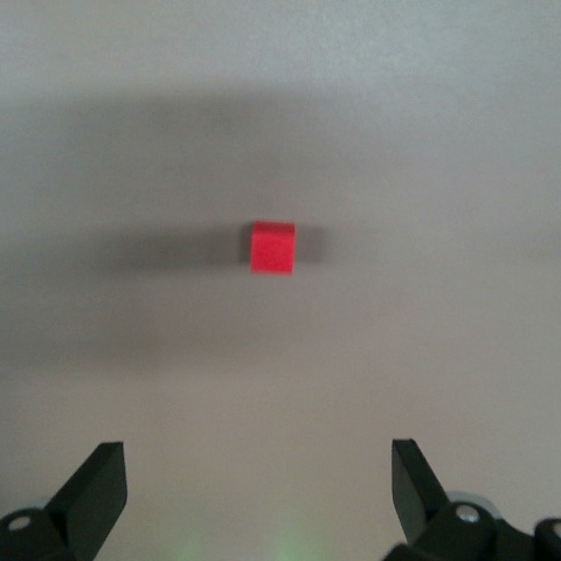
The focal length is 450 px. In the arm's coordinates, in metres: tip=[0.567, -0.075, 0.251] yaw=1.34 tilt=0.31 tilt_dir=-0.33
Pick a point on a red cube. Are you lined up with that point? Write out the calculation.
Red cube: pixel (275, 239)
Where the gripper would land: (281, 239)
Gap right in the picture: about -0.004 m
Gap up in the picture: about 0.001 m
Picture right, in the arm's axes = (cos(yaw), sin(yaw)) = (cos(1.34), sin(1.34)) = (0.229, 0.973)
Picture up, in the arm's axes = (-sin(yaw), cos(yaw)) = (-0.973, 0.229)
Move = gap right * picture right + gap up * picture up = -0.004 * (0.229, 0.973) + 0.001 * (-0.973, 0.229) = (-0.002, -0.004) m
Target = tip + move = (0.567, -0.075) + (-0.002, -0.004) = (0.565, -0.079) m
Length of the move = sqrt((-0.002)^2 + (-0.004)^2) = 0.004 m
Lined up (within 0.02 m)? 0.004 < 0.02, so yes
